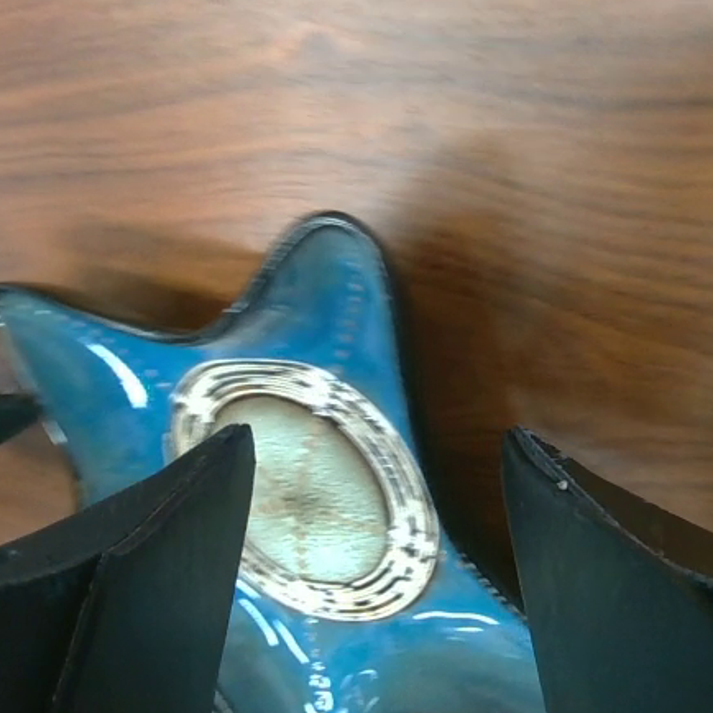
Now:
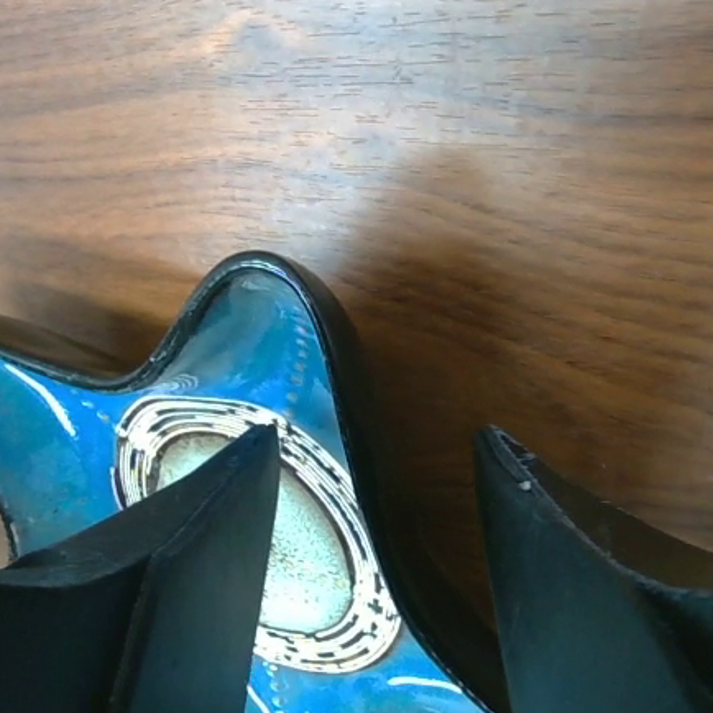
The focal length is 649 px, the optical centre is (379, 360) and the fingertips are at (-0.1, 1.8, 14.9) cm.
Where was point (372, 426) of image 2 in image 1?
[417, 378]
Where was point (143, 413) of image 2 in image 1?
[200, 378]
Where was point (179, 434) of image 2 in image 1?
[234, 397]
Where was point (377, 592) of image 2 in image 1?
[412, 535]
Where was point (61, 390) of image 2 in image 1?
[131, 356]
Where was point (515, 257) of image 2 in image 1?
[537, 224]
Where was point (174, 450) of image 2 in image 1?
[229, 413]
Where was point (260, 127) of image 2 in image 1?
[316, 119]
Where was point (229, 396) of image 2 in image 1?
[285, 357]
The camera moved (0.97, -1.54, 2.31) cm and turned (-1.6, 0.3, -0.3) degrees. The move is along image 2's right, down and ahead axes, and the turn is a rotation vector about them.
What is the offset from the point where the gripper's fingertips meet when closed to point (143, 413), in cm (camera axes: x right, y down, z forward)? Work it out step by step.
In image 1: (200, 378)
Lens distortion: small
With the camera's turn undone = (200, 378) rotated by (1.6, -0.3, 0.3) degrees = (196, 359)
Disparity in y = 359 − 413 = -54 px
Pixels from centre = 359 − 360 = -1 px
Depth = (focal length × move down − pixels from centre × move ahead) ÷ disparity = (649 × (-1.54) − (-1) × 2.31) ÷ (-54) = (-999.46 − (-2.31)) ÷ (-54) = -997.15 ÷ (-54) = 18.5 cm
Right of the camera = (x − centre x) × depth ÷ focal length = (143 − 379) × 18.5 ÷ 649 = -6.7 cm
Down from the camera = (y − centre y) × depth ÷ focal length = (413 − 360) × 18.5 ÷ 649 = 1.5 cm
From the fingertips = (right, down, depth) − fingertips = (-6.7, 1.5, 18.5) − (-0.1, 1.8, 14.9) = (-6.6, -0.3, 3.6) cm
Would closing now pinch that exact spot? no
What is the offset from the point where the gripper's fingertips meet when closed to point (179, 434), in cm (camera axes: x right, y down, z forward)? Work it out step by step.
In image 1: (234, 397)
Lens distortion: small
With the camera's turn undone = (234, 397) rotated by (1.6, -0.3, 0.3) degrees = (230, 378)
Disparity in y = 378 − 434 = -56 px
Pixels from centre = 378 − 360 = 18 px
Depth = (focal length × move down − pixels from centre × move ahead) ÷ disparity = (649 × (-1.54) − 18 × 2.31) ÷ (-56) = (-999.46 − 41.58) ÷ (-56) = -1041.04 ÷ (-56) = 18.6 cm
Right of the camera = (x − centre x) × depth ÷ focal length = (179 − 379) × 18.6 ÷ 649 = -5.7 cm
Down from the camera = (y − centre y) × depth ÷ focal length = (434 − 360) × 18.6 ÷ 649 = 2.1 cm
From the fingertips = (right, down, depth) − fingertips = (-5.7, 2.1, 18.6) − (-0.1, 1.8, 14.9) = (-5.6, 0.3, 3.7) cm
Would closing now pinch that exact spot? no
